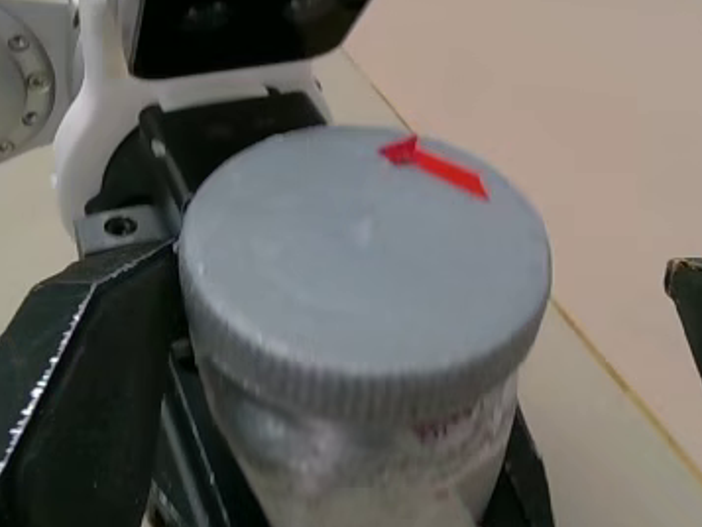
### What is the distance between the camera and the surface at (376, 162)? Reply in plain English.
Close to 4.4 inches.

### What is the distance between the camera and the surface at (262, 63)? Reply in plain English.
Close to 5.7 inches.

### What is the distance between the camera and the surface at (339, 242)? Reply in plain English.
Close to 3.7 inches.

### What is the distance between the camera and the surface at (124, 522)? Reply in plain English.
Close to 3.1 inches.

